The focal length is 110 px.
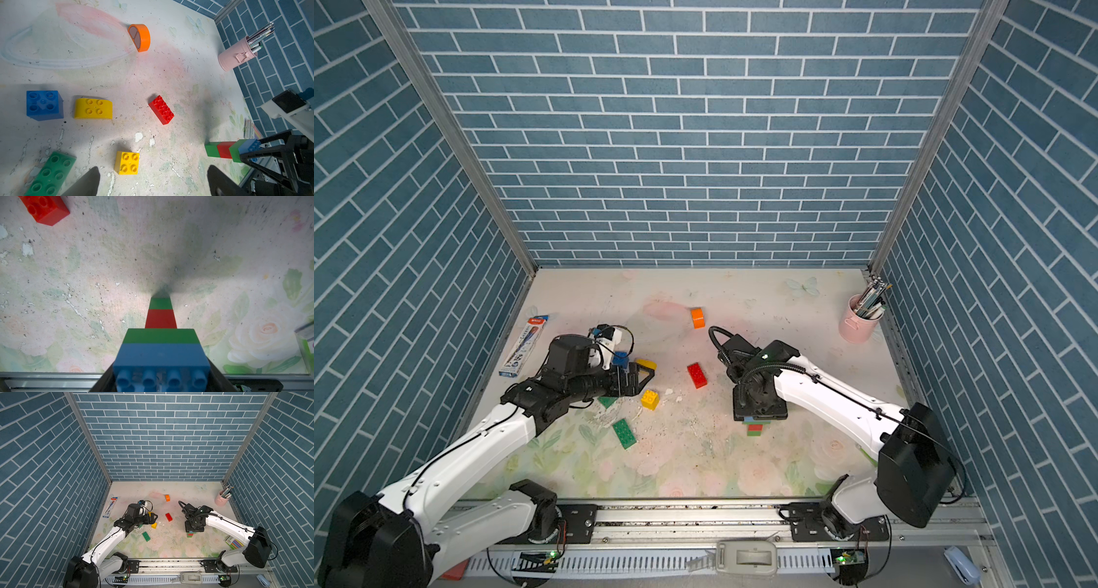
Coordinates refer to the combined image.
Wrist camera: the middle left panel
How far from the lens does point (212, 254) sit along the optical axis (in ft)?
0.511

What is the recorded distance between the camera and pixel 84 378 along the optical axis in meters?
0.241

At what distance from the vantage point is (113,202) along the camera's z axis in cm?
13.8

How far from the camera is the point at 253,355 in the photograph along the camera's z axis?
0.214 metres

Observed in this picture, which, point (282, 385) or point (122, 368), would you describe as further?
point (282, 385)

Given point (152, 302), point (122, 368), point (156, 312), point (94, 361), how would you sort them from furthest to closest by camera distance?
1. point (94, 361)
2. point (152, 302)
3. point (156, 312)
4. point (122, 368)

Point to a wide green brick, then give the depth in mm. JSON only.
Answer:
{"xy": [161, 336], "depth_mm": 85}

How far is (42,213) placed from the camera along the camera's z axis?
0.406 feet

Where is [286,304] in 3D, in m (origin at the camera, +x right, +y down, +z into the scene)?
(0.209, 0.011, 0.179)

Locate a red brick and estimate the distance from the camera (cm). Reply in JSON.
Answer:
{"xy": [161, 318], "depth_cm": 12.3}

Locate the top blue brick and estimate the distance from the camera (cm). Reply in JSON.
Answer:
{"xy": [161, 355], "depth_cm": 7.0}

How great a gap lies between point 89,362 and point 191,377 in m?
0.238

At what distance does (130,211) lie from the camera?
0.462 ft

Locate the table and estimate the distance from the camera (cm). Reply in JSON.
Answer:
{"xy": [84, 272], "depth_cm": 16.6}

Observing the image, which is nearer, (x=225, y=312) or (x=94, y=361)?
(x=225, y=312)

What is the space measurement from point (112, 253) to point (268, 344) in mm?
309

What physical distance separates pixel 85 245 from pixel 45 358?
0.232 meters

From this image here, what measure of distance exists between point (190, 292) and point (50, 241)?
0.211m

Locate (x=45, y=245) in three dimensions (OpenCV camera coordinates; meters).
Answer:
(-0.157, -0.068, 0.155)

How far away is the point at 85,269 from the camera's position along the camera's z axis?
0.164 m

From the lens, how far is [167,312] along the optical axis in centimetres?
13.7

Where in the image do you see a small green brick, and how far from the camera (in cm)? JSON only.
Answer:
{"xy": [161, 303], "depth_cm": 15.8}
